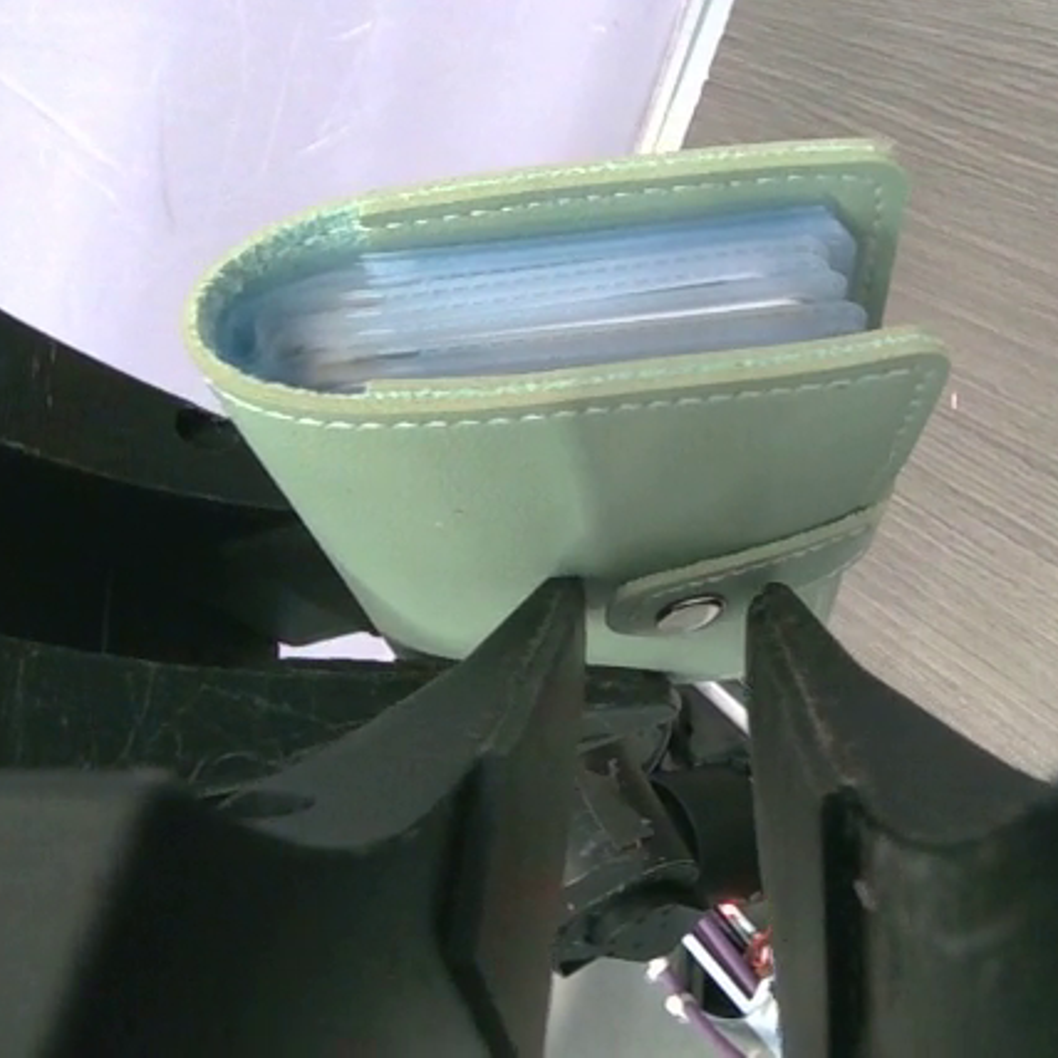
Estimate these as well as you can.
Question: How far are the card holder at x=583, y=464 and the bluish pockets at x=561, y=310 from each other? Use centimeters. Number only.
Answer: 1.7

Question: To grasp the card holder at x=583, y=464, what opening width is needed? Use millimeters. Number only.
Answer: 74

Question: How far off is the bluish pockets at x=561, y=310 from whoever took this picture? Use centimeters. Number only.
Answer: 11.5

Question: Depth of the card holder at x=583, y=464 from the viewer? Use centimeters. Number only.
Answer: 11.3

